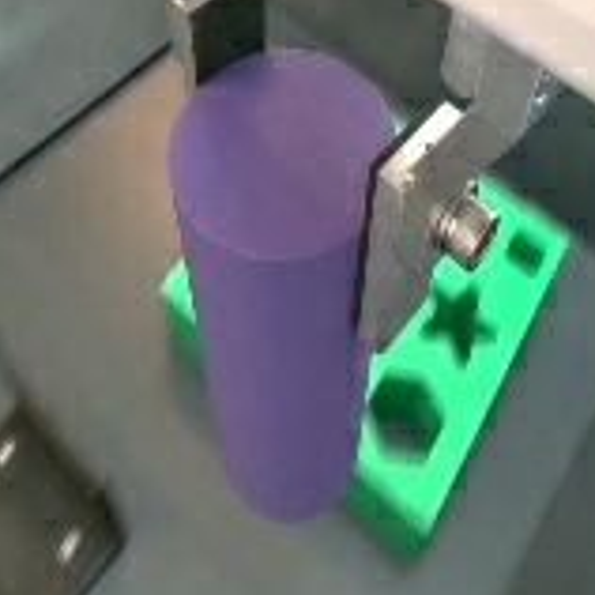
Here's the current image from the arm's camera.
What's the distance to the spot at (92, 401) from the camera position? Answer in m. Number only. 0.446
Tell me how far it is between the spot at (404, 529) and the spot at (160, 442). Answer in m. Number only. 0.184
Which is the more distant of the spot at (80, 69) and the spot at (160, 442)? spot at (80, 69)
